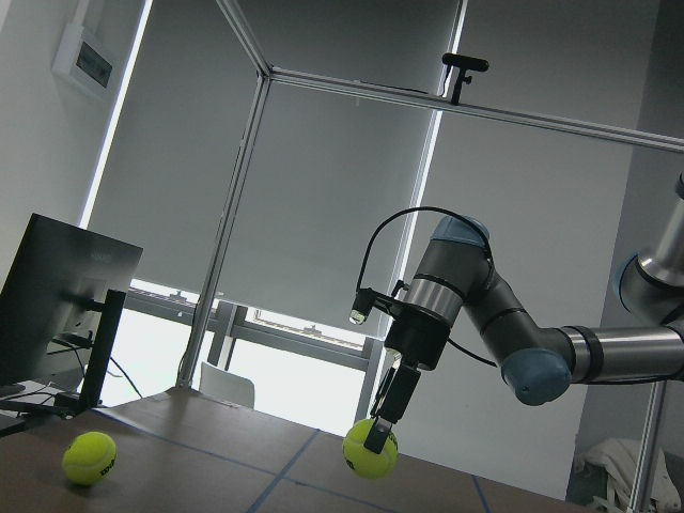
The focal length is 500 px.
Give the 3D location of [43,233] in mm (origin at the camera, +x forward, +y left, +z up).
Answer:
(885, 534, 45)

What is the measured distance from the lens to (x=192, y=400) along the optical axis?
1.25m

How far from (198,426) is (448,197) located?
1798 millimetres

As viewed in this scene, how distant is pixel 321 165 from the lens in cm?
264.0

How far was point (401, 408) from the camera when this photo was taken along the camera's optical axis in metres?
0.57

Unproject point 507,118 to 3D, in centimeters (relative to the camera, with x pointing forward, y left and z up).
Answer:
(129.6, -43.1, 36.7)

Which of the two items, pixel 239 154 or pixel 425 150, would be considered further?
pixel 425 150

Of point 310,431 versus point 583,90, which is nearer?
point 310,431

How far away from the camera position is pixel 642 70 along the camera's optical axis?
2.49 m

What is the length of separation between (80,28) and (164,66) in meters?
0.53

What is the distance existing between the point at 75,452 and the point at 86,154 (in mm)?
2251

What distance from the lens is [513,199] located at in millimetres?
2457

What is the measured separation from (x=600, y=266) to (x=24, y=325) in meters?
2.34

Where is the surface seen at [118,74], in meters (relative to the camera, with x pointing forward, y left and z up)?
(2.628, 1.189, 0.979)

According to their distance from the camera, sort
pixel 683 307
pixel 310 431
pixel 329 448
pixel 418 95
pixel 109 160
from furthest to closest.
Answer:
pixel 109 160 → pixel 418 95 → pixel 310 431 → pixel 329 448 → pixel 683 307

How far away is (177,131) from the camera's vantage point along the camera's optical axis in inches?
106.15

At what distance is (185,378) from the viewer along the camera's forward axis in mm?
1324

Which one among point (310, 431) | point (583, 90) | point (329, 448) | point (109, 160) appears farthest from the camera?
point (109, 160)

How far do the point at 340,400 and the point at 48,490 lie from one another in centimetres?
213.0

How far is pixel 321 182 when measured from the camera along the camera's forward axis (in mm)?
2632

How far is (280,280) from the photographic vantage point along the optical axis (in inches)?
102.53

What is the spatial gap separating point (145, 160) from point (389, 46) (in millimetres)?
1448

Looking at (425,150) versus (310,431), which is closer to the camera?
(310,431)
